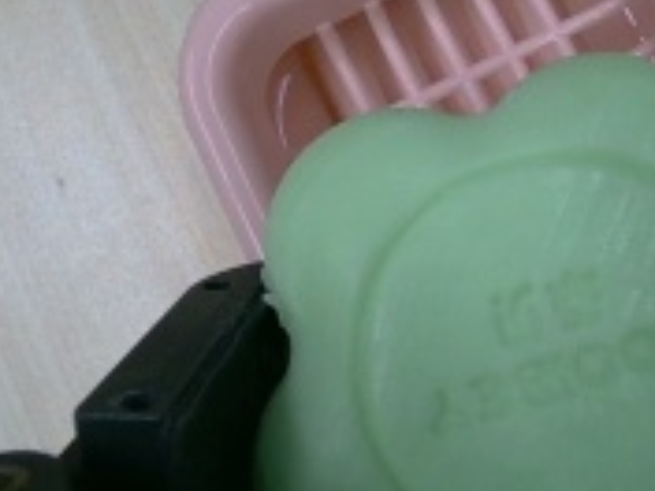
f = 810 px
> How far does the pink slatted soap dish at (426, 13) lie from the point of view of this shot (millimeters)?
Approximately 131mm.
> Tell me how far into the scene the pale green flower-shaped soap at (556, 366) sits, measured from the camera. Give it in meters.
Approximately 0.068m.
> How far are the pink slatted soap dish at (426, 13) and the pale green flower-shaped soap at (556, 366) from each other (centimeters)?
Approximately 7.9cm.
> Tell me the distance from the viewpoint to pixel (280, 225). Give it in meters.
Approximately 0.081m.
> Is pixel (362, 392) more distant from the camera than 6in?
No.
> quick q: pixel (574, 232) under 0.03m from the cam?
No.
